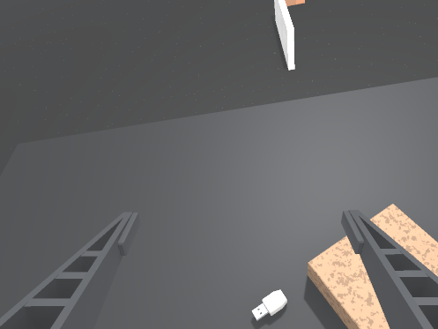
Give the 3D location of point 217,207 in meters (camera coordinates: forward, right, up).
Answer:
(0.338, -0.002, -0.048)

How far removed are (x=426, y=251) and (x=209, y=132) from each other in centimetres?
27.7

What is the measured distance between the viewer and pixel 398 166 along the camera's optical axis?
32.1cm

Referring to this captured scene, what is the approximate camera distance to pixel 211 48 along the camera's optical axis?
1968 millimetres

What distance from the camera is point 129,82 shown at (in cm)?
191.6

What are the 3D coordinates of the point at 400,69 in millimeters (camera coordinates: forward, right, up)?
(1495, 928, 487)

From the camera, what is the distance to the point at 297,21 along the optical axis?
196.6cm

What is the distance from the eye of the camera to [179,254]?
31.4cm

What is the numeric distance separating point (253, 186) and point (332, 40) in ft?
5.687

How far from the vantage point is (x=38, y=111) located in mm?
1917

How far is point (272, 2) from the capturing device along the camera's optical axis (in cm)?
219.7

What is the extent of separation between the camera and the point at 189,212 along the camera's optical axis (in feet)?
1.121

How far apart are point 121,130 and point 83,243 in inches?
6.88
